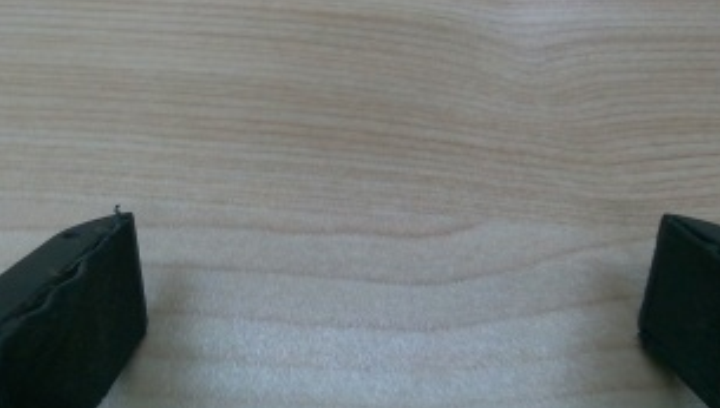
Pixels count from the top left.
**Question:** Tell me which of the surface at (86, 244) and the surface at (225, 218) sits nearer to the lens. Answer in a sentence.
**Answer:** In this photo, of the surface at (86, 244) and the surface at (225, 218), the one closer to the camera is the surface at (86, 244).

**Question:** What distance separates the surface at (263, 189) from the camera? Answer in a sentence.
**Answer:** The surface at (263, 189) lies at roughly 11.0 centimeters from the camera.

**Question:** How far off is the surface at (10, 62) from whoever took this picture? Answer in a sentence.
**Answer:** The surface at (10, 62) is at a depth of 12.4 centimeters.

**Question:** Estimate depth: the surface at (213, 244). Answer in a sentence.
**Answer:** Relative to the camera, the surface at (213, 244) sits at a depth of 10.4 centimeters.

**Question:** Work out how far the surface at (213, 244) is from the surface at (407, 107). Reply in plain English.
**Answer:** Straight-line distance, the surface at (213, 244) to the surface at (407, 107): 5.4 centimeters.

